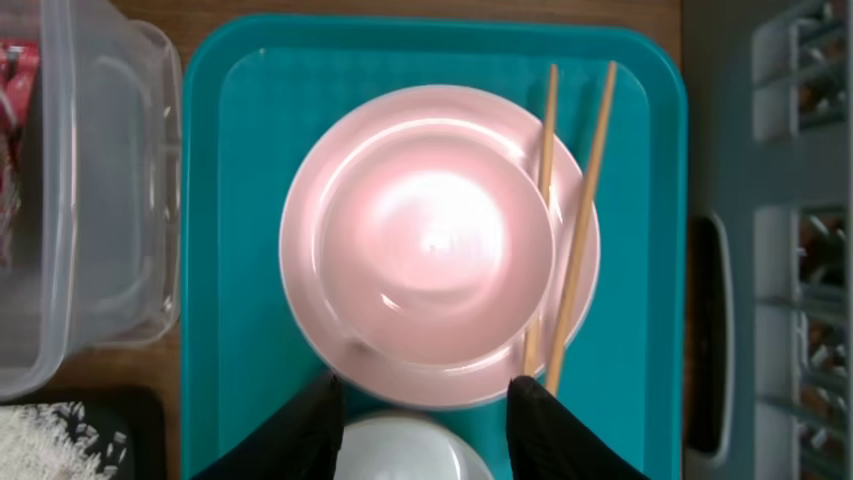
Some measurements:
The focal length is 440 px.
> Grasp planning: width of the pale pink plate? I need it in inches. Round it.
The pale pink plate: about 7 inches.
